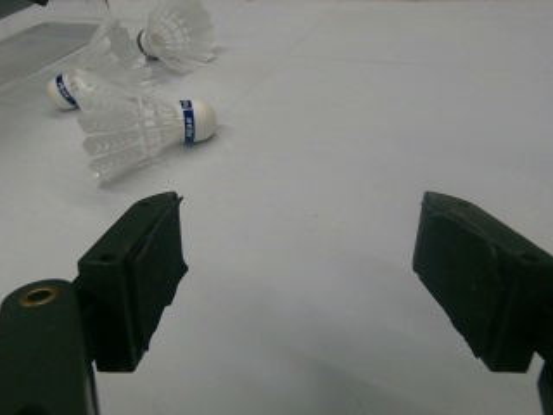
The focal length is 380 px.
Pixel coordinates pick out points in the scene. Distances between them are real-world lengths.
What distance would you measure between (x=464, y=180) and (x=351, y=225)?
0.066 meters

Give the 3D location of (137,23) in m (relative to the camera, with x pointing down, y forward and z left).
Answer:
(-0.226, 0.456, 0.171)

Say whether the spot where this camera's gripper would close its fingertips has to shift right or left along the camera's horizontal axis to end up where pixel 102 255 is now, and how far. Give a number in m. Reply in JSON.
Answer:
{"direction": "left", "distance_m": 0.039}

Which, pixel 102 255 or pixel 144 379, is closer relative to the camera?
pixel 102 255

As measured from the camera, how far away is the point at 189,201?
0.662 ft

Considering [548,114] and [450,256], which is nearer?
[450,256]

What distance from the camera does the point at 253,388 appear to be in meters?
0.127

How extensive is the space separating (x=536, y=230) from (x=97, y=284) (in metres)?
0.174

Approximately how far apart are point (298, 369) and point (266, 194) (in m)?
0.094

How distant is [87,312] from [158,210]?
2.9 centimetres

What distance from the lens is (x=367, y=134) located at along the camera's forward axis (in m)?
0.229

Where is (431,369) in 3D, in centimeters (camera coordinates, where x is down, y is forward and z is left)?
(5.4, 12.6, -5.2)

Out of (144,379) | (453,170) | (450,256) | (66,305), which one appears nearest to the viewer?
(66,305)

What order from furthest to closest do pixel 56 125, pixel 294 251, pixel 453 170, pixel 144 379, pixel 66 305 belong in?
pixel 56 125
pixel 453 170
pixel 294 251
pixel 144 379
pixel 66 305

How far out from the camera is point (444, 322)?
13.8 centimetres

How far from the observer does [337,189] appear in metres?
0.196

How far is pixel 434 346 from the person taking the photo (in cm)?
13.2

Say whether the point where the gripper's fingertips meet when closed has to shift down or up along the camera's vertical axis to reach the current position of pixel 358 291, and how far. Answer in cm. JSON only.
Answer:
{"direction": "down", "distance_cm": 2.7}

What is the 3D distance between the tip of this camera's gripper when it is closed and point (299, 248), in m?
0.059

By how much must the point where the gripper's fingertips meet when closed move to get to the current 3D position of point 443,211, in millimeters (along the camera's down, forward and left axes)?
(-5, -25, -32)

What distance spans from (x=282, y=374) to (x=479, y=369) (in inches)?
2.57

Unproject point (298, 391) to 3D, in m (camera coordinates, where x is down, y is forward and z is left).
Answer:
(0.062, 0.125, -0.007)

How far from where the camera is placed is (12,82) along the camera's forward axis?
0.359 m

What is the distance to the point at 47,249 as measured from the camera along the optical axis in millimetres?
187

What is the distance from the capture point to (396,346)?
5.23 inches

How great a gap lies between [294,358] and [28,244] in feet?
0.496

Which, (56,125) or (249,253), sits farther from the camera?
(56,125)
